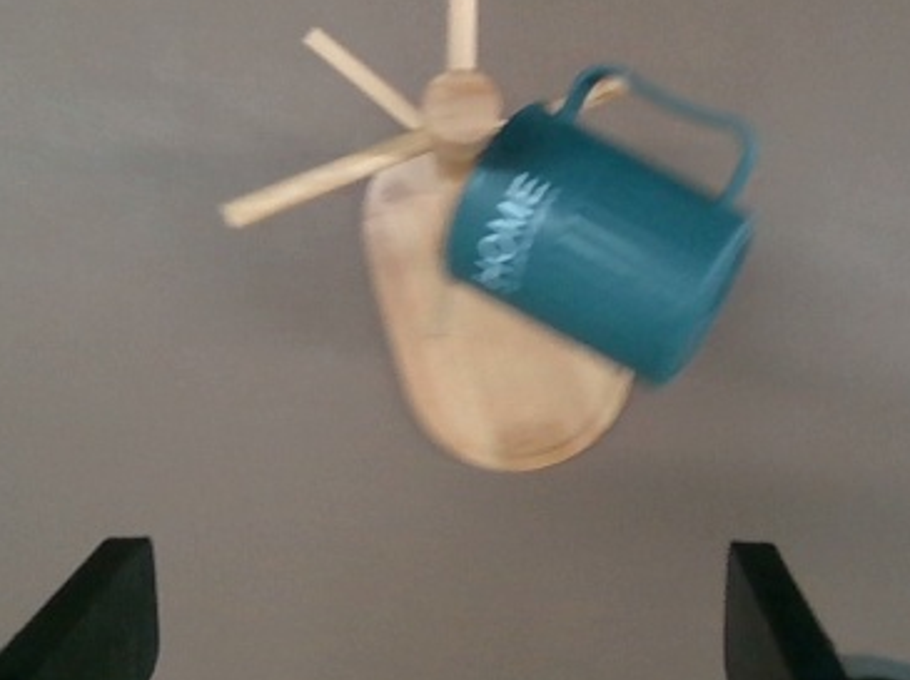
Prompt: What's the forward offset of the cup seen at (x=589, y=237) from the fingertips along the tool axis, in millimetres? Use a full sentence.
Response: In the gripper's forward direction, the gap from the tips to the cup seen at (x=589, y=237) measures 185 mm.

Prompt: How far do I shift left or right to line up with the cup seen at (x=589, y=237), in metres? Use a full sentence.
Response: To line the gripper up with the cup seen at (x=589, y=237), it needs to move 0.041 m right.

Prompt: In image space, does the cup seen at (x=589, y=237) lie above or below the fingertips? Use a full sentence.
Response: The cup seen at (x=589, y=237) appears above the fingertips in the photo.

